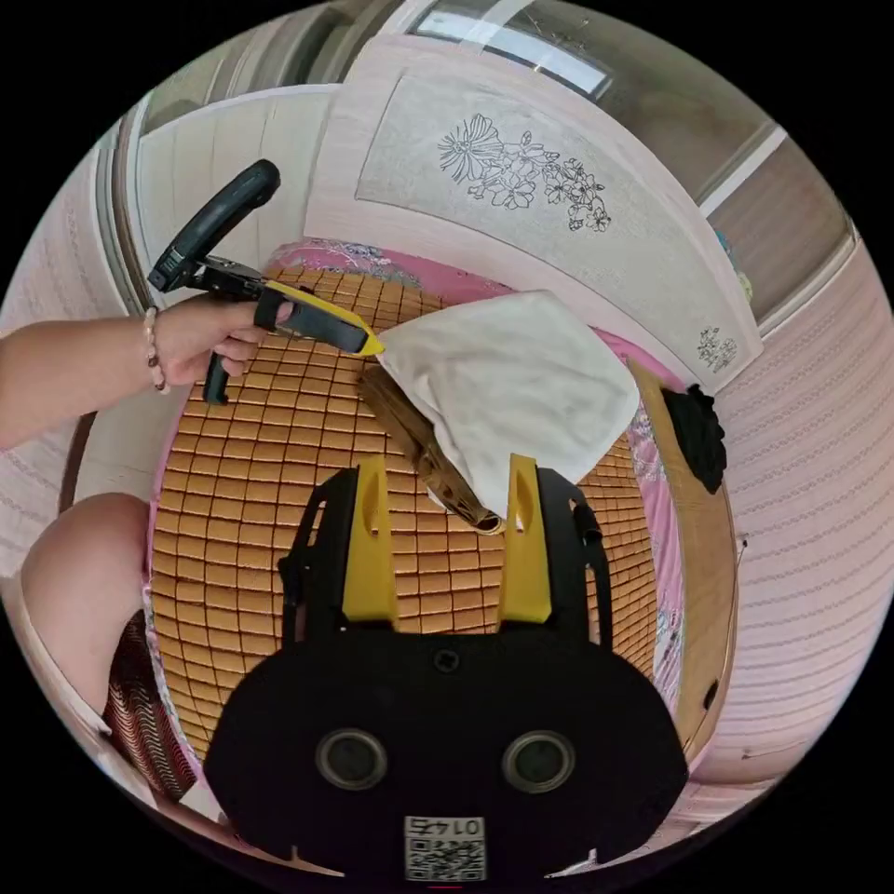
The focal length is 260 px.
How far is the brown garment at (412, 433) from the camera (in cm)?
34.4
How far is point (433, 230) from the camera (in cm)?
46.7
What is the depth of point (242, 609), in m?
0.204
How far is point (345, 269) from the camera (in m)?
0.432
